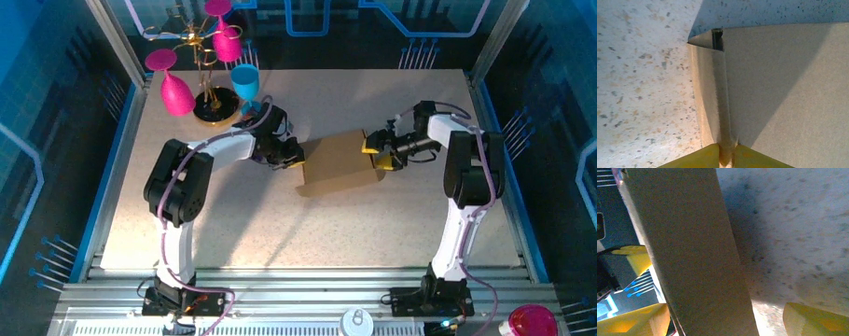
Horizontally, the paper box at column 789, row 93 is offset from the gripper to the right.
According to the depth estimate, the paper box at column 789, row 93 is 10.1 centimeters from the camera.
